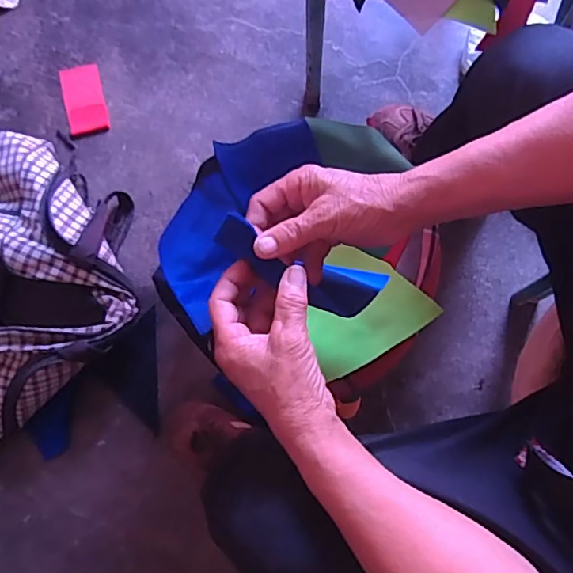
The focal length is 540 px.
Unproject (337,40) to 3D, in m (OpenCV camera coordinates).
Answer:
(0.088, -0.417, 0.909)

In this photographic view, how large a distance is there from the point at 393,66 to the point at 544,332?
0.57 m

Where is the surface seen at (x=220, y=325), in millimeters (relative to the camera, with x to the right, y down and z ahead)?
(-45, 27, 381)

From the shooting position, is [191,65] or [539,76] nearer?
[539,76]

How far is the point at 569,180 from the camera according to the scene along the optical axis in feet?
1.15

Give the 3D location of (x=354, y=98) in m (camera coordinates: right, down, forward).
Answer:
(0.115, -0.313, 0.889)

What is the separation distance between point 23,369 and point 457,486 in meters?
0.59

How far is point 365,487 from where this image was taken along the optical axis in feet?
1.07

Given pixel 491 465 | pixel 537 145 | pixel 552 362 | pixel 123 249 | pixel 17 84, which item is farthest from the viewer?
pixel 17 84

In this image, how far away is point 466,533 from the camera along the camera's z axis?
316 mm

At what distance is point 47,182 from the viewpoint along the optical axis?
81.9cm

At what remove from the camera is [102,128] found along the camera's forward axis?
0.91 m

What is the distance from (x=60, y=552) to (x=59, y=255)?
0.42 m

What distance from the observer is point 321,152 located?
553 millimetres

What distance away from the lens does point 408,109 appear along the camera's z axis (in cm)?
82.3

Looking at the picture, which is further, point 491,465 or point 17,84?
point 17,84

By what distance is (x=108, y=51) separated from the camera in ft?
3.12

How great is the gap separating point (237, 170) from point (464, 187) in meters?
0.27

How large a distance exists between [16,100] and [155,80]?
0.782ft

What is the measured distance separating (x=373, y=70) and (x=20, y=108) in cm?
60.0

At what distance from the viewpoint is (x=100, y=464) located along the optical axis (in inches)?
31.82

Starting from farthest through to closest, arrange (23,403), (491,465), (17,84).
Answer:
(17,84)
(23,403)
(491,465)

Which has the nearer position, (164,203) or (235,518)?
(235,518)
